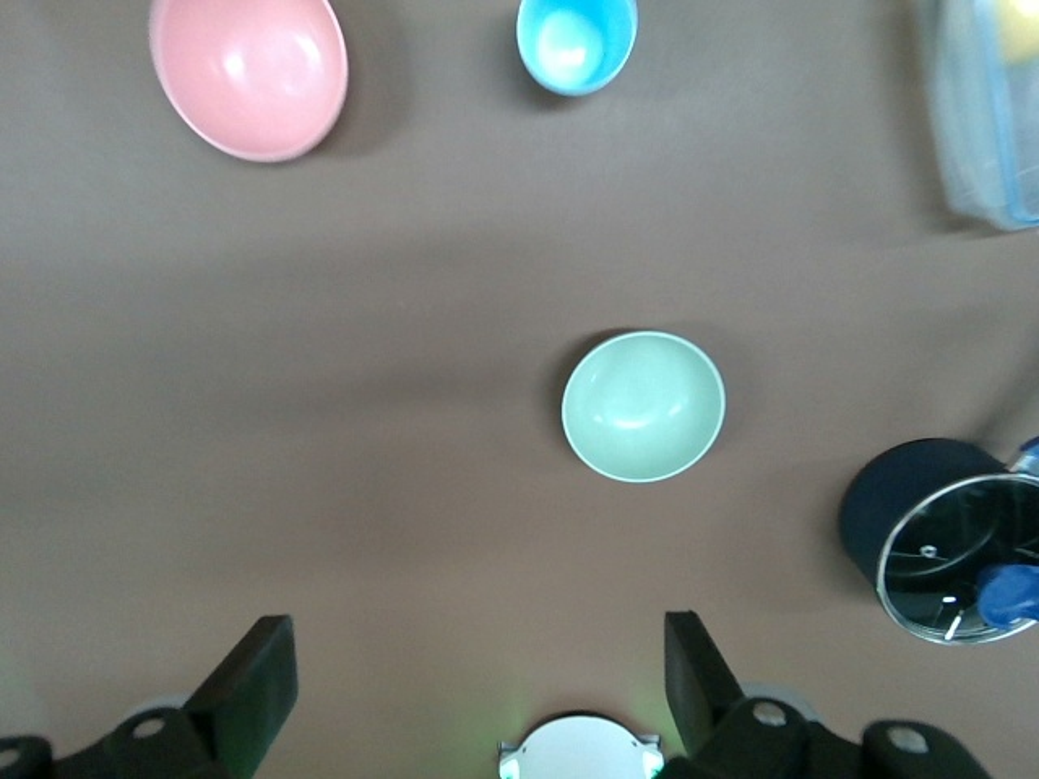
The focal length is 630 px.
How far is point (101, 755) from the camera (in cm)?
9.8
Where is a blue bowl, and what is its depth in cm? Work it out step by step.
Location: (575, 41)
Edge pixels: (518, 47), (630, 47)
Size in pixels = 630 - 518 = 112 px
True size ~ 7.9 cm
Depth = focal length * true size / size in pixels = 630 * 7.9 / 112 = 44.4 cm
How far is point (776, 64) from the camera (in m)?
0.472
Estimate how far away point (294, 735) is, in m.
0.733
